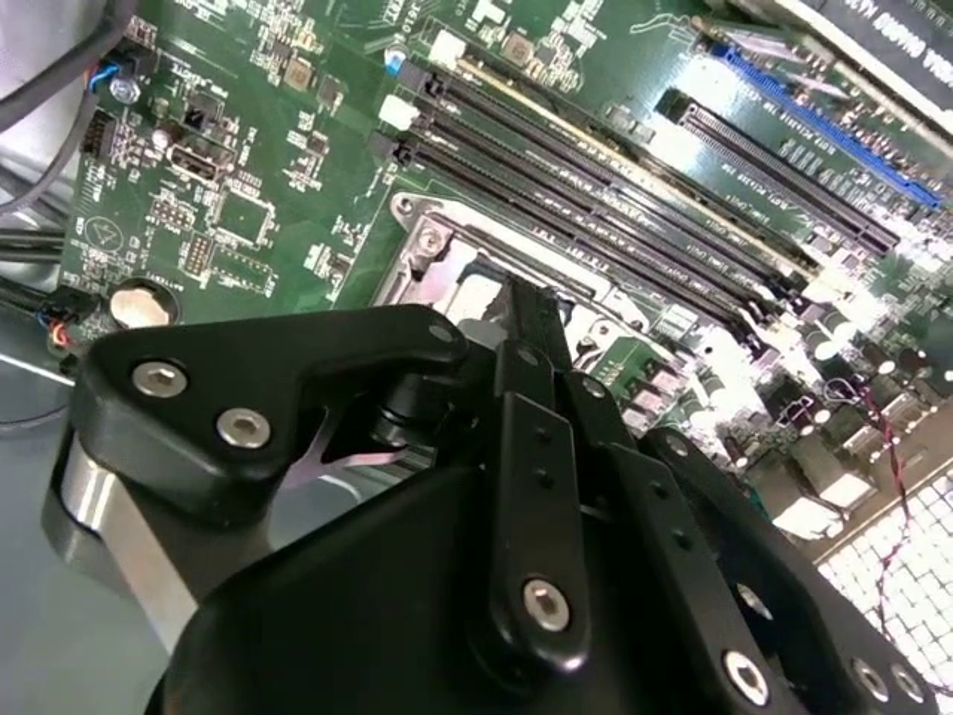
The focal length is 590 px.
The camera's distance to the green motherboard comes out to 18.7 centimeters.
